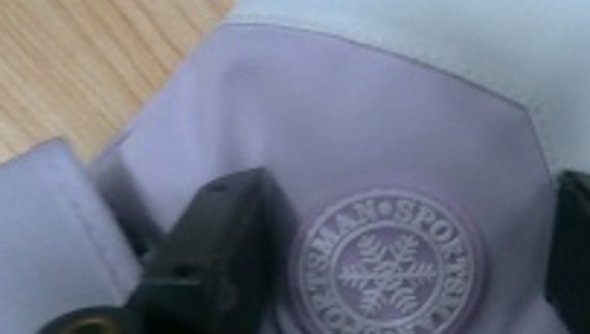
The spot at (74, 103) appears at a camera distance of 13.9 centimeters.
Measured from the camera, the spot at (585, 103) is 9.6 centimeters away.
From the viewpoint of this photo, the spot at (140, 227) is 9.4 centimeters away.
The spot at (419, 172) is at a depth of 8.6 centimeters.
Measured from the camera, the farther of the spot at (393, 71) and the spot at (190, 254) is the spot at (393, 71).
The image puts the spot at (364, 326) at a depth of 9.0 centimeters.
